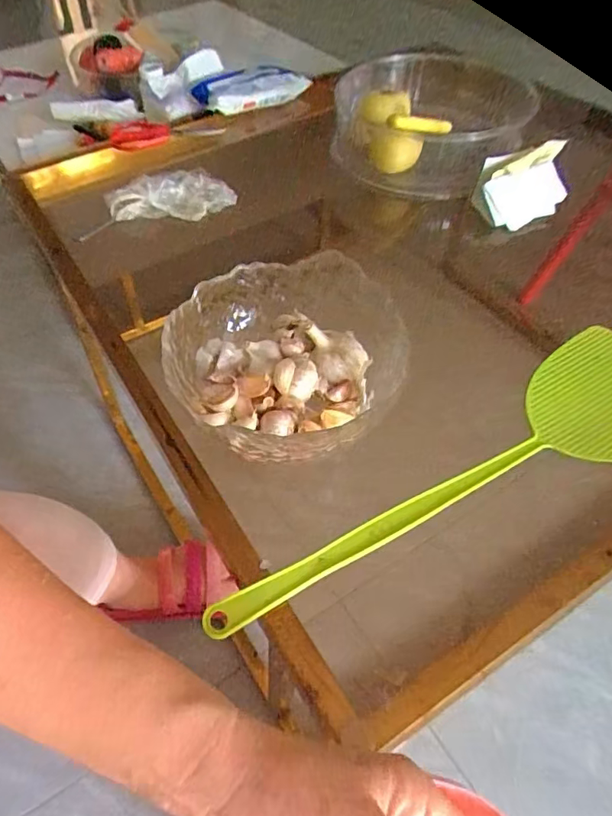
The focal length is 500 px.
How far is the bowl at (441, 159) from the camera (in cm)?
67.4
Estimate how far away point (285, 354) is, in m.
0.380
